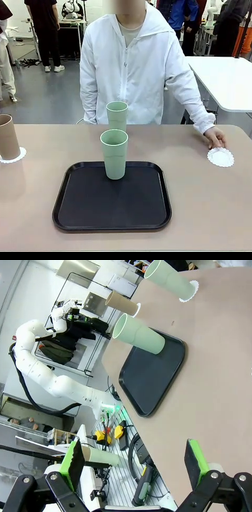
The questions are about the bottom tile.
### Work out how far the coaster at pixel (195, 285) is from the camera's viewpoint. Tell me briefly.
It's 1.8 feet away.

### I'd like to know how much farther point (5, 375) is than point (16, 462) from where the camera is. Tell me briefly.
Around 3.4 feet, I think.

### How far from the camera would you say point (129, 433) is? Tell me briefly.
Maybe 3.0 feet.

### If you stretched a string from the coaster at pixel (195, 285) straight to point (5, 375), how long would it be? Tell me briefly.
I'd say 15.6 feet.

